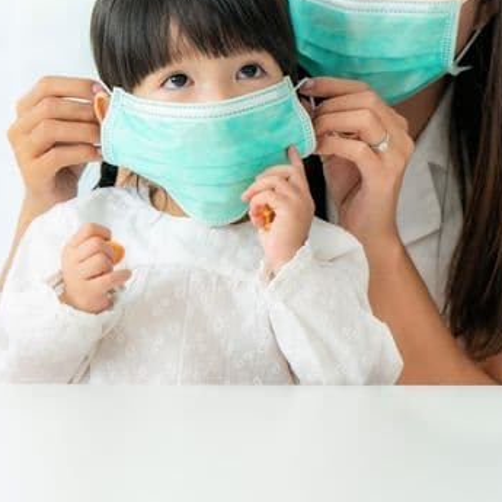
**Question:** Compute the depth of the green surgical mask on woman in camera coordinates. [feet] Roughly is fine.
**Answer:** 5 ft.

